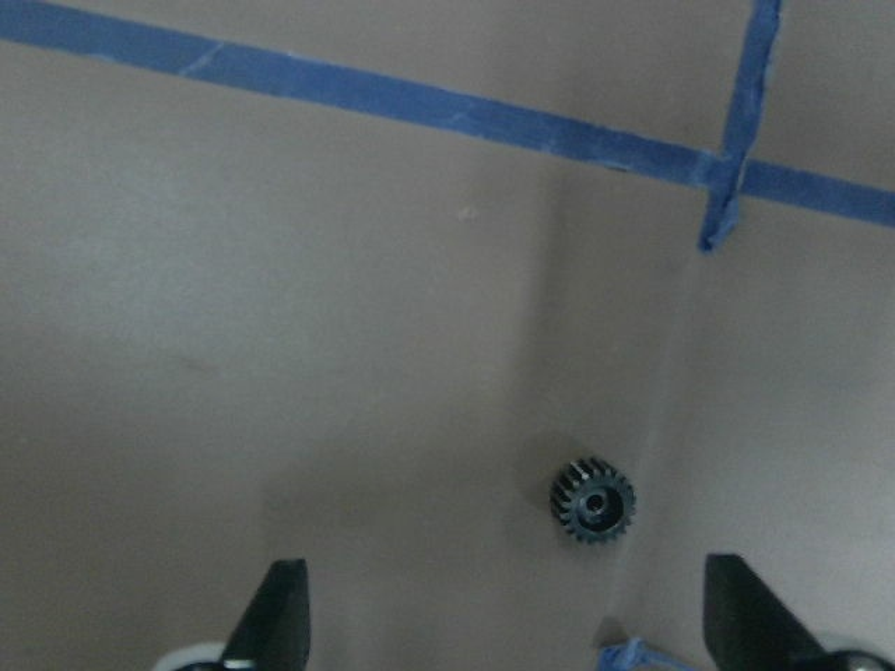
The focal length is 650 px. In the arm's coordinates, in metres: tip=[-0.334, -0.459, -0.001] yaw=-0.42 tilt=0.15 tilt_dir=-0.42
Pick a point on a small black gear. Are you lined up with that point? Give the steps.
Small black gear: pixel (592, 496)
Going straight down, the gripper lands at: (483, 532)
Offset right in the picture ≈ 0.030 m
Offset up in the picture ≈ 0.010 m
Picture right, in the arm's axes = (cos(yaw), sin(yaw)) = (cos(-0.42), sin(-0.42)) = (0.913, -0.408)
Picture up, in the arm's axes = (-sin(yaw), cos(yaw)) = (0.408, 0.913)
Move = offset right × picture right + offset up × picture up = 0.030 × (0.913, -0.408) + 0.010 × (0.408, 0.913) = (0.031, -0.003) m
Goal = tip + move = (-0.334, -0.459) + (0.031, -0.003) = (-0.303, -0.462) m
Length of the move = √(0.031² + (-0.003)²) = 0.031 m
Lined up (within 0.02 m)? 0.031 ≥ 0.02, so no
